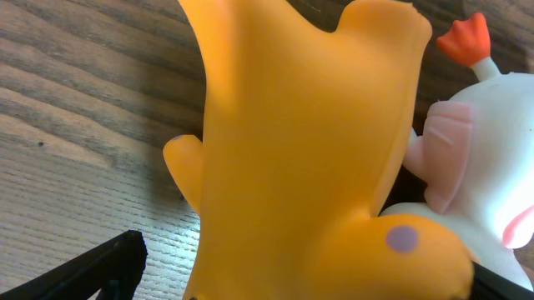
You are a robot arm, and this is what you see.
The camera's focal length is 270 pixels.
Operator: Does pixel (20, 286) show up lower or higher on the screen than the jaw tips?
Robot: lower
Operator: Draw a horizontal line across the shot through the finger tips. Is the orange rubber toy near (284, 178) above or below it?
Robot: above
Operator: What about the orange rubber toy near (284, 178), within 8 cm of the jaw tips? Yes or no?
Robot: yes
